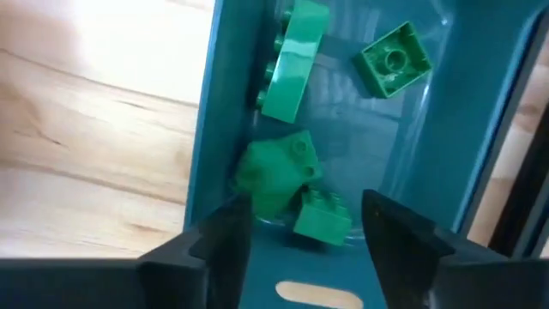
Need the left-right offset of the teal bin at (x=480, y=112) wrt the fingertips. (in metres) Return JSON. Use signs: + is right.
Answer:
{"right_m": 0.099}
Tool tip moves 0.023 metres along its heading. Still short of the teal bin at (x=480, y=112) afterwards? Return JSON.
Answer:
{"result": true}
